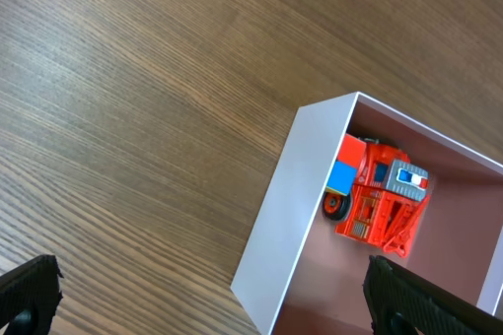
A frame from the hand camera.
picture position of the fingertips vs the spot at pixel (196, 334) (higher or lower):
higher
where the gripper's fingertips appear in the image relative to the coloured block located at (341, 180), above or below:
below
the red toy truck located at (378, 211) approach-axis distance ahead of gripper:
15 cm
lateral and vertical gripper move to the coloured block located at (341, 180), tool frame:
11 cm right and 7 cm down
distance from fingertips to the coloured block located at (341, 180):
22 cm
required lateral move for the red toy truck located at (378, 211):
right
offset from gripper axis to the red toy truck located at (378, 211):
14 cm right and 9 cm down
